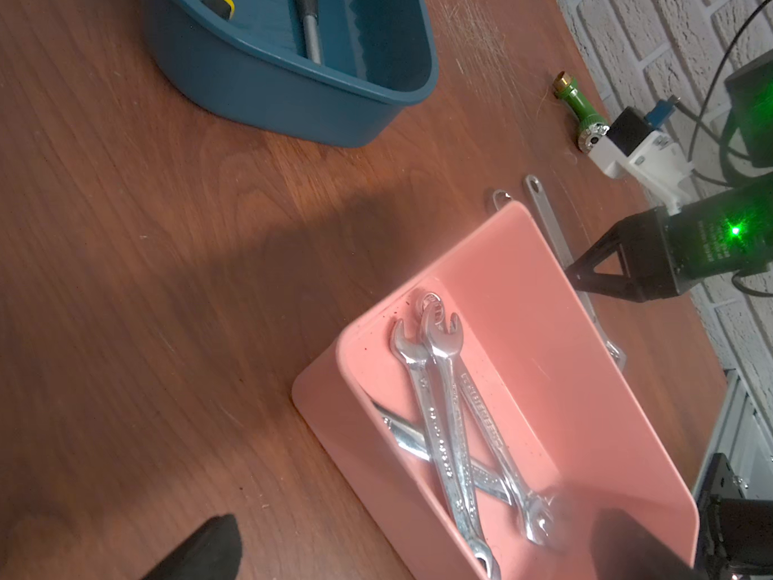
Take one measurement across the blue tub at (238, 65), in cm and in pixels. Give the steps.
True span ≈ 15.7 cm
Edge pixels: (152, 54), (435, 54)
Span in the image = 435 − 152 = 283 px
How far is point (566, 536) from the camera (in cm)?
27.9
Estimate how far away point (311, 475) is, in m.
0.19
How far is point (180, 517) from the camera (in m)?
0.16
